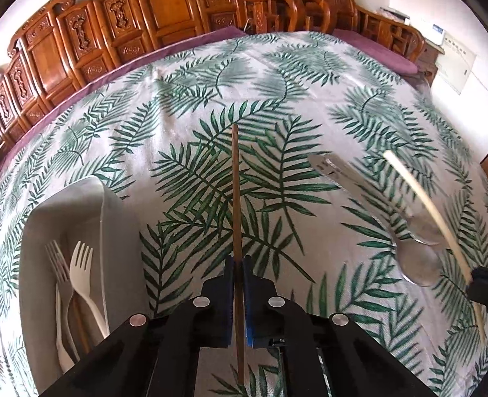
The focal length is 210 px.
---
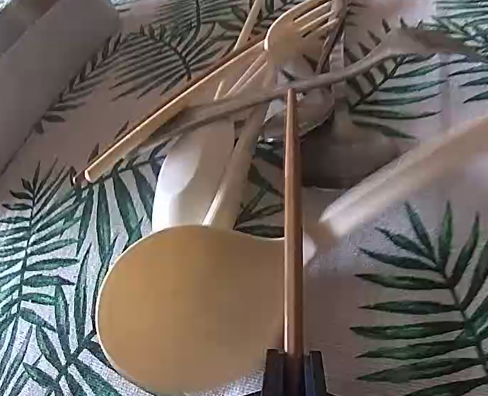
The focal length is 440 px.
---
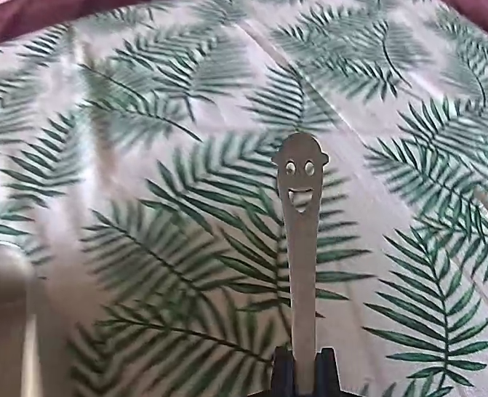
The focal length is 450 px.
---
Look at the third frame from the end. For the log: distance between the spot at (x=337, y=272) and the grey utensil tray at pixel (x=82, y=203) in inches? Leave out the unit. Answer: 8.5
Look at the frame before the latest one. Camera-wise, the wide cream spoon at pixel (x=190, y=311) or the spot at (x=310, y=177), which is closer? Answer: wide cream spoon at pixel (x=190, y=311)
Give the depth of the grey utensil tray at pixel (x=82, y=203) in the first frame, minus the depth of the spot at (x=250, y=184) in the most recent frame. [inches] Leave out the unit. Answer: -6.6
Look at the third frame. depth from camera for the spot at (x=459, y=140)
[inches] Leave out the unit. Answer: 13.5
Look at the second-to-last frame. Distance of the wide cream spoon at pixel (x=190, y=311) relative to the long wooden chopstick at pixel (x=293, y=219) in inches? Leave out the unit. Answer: 1.7
